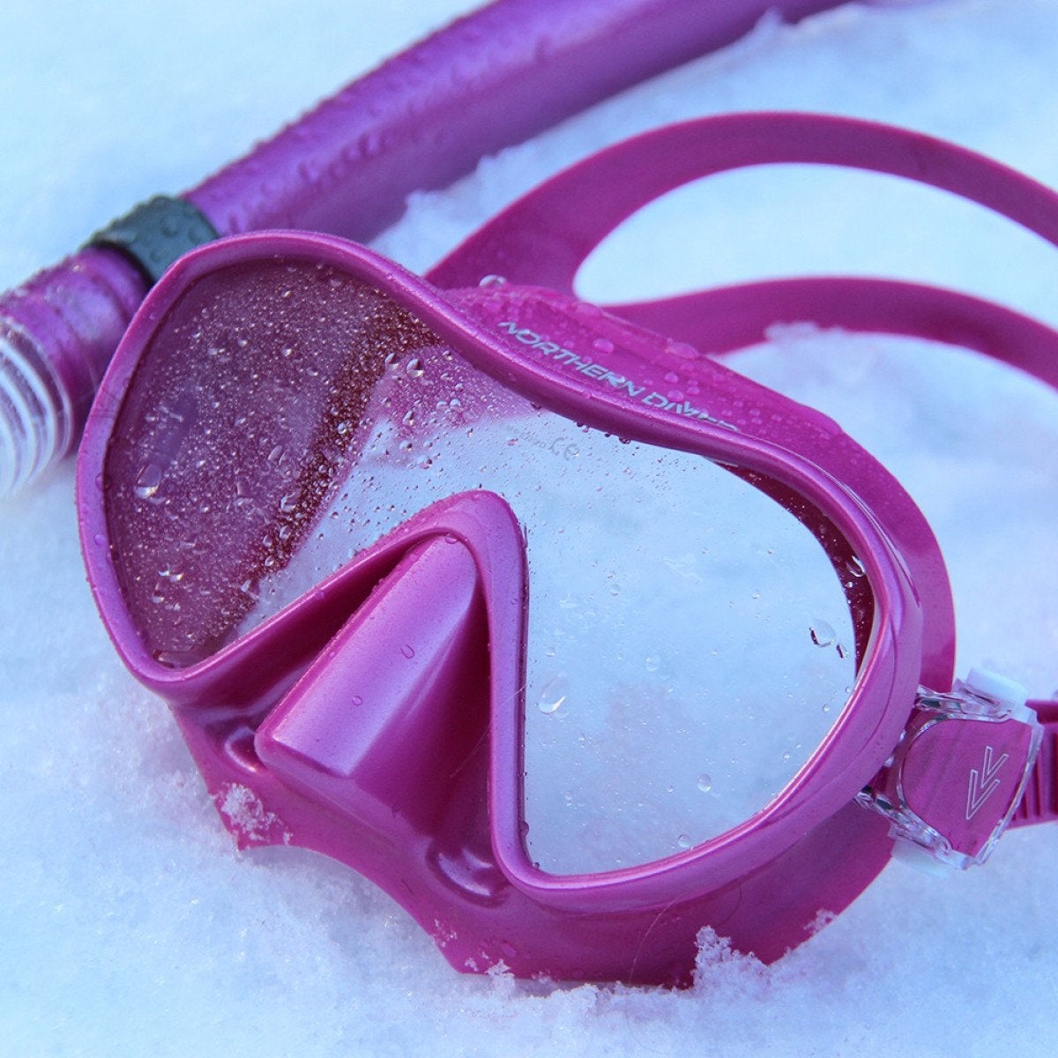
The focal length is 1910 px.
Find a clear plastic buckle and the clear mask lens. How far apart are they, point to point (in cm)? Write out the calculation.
Clear plastic buckle: pixel (957, 771), depth ≈ 33.6 cm
Clear mask lens: pixel (604, 522), depth ≈ 35.4 cm
Offset across the image ≈ 7.6 cm
Depth offset = 35.4 - 33.6 = 1.8 cm
Total distance = √(offset across the image² + depth offset²) = √(7.6² + 1.8²) = 7.8 cm
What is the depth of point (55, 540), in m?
0.430
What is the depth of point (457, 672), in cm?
34.8
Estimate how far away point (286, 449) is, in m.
0.376
